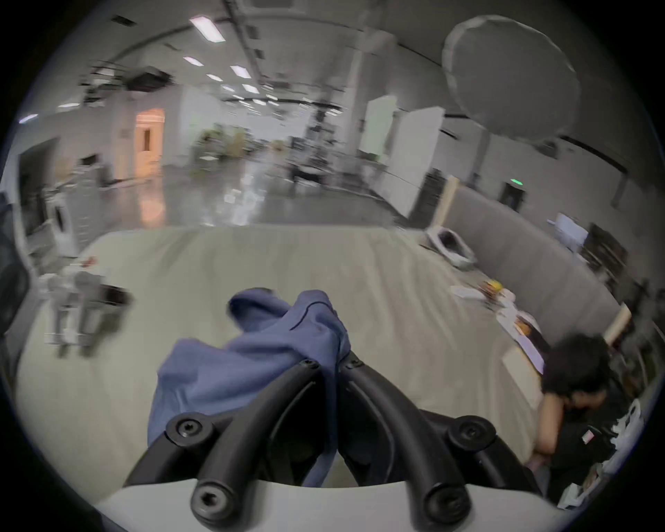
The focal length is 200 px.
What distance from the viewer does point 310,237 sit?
80.2cm

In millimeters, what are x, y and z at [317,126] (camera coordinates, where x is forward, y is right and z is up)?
(3147, -293, 2685)

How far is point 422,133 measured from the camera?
223.5 centimetres

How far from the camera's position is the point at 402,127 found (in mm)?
2765

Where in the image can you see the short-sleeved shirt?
(259, 362)

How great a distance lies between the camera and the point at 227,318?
399mm

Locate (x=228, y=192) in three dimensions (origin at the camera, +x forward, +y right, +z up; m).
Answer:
(2.927, -1.792, 1.286)

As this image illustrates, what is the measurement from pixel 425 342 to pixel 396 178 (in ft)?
10.577

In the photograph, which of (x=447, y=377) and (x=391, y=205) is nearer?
(x=447, y=377)

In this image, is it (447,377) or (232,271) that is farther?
(232,271)

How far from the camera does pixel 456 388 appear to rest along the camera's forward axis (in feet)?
1.096

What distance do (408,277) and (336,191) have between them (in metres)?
3.444

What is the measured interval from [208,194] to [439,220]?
338.5cm

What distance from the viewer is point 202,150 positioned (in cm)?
447.4

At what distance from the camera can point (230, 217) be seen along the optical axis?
2097mm

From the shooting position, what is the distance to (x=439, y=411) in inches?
11.36

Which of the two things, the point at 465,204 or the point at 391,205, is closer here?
the point at 465,204

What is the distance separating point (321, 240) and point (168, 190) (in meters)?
4.151
